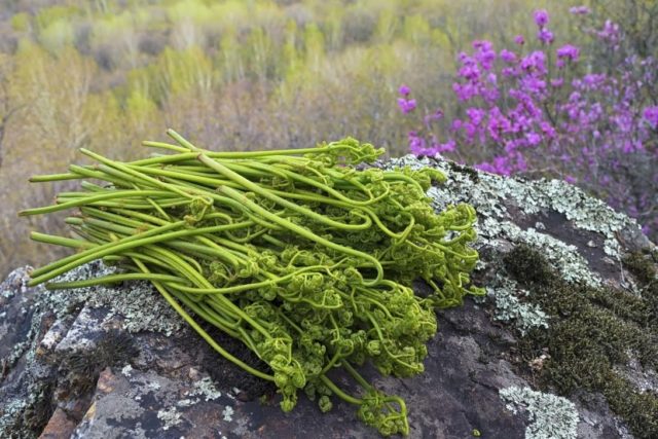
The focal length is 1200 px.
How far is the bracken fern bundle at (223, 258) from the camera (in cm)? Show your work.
Opposite edges: (31, 176), (423, 368)
Physical size: about 32.2 cm
Size in pixels = sqrt((423 - 31)^2 + (368 - 176)^2) = 436 px
Depth = focal length * physical size / size in pixels = 1200 * 32.2 / 436 = 88.6 cm
